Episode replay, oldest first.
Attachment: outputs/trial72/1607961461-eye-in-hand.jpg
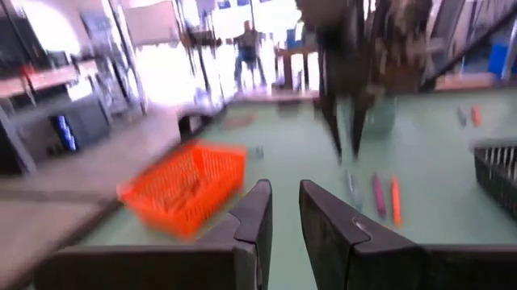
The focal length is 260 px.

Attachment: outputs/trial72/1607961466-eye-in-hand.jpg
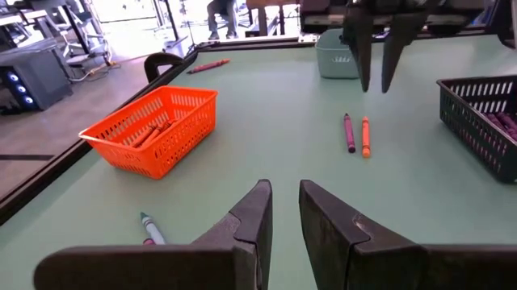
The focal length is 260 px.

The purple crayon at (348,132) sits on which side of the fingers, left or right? right
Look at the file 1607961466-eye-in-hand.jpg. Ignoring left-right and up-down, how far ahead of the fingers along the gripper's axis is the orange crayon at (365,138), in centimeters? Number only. 23.7
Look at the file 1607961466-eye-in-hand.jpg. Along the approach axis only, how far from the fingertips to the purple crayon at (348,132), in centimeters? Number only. 25.6
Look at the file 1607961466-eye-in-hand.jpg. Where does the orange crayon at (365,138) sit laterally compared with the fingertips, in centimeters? right: 12.9
